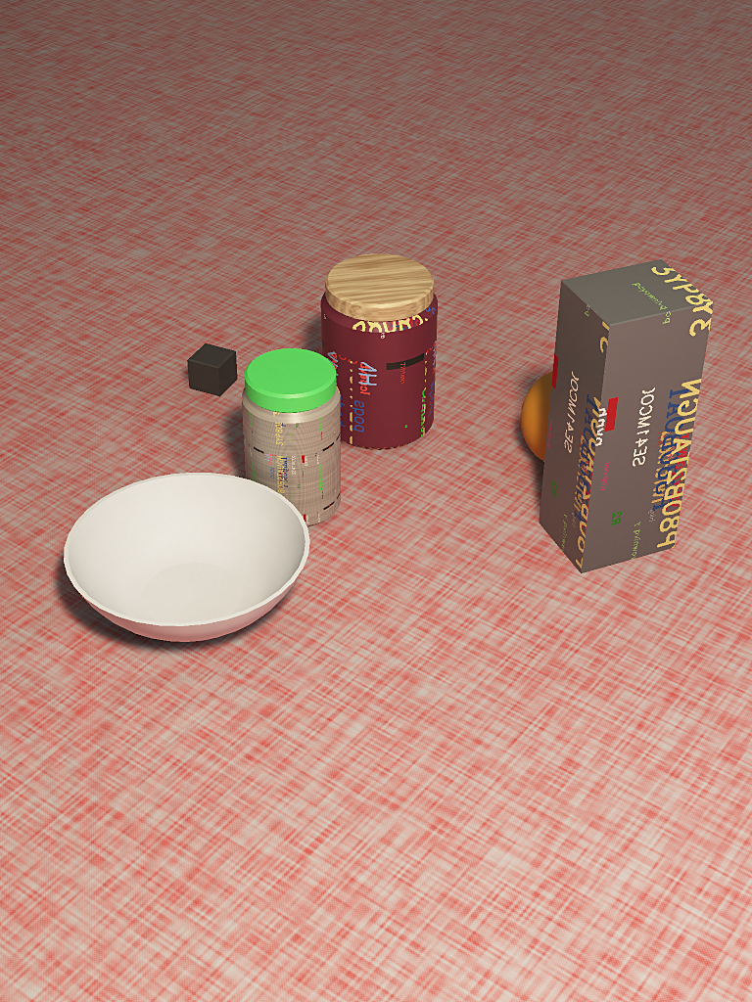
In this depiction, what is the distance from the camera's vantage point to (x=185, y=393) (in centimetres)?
122.7

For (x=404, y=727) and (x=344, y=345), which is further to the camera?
(x=344, y=345)

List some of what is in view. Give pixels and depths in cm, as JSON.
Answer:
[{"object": "block", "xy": [212, 369], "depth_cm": 121.0}, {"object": "jar", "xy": [381, 347], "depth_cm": 110.5}]

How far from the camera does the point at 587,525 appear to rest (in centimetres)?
102.6

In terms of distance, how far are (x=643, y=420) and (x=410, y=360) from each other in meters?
0.203

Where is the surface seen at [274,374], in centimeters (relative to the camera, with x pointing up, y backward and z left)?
(8.6, -103.8, 6.9)

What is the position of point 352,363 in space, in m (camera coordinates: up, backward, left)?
(0.101, -1.119, 0.018)

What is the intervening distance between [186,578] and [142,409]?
0.718 feet

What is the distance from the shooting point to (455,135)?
163.0cm

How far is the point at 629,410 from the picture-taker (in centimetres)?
98.0

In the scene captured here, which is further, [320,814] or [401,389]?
[401,389]

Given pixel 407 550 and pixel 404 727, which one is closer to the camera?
pixel 404 727

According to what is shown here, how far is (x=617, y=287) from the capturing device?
96.9cm

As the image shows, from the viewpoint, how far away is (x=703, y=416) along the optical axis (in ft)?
3.961

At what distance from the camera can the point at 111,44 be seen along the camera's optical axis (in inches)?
72.13

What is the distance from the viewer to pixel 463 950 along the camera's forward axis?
0.805m

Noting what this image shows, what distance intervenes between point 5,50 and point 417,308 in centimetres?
94.0

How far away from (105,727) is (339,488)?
0.258 meters
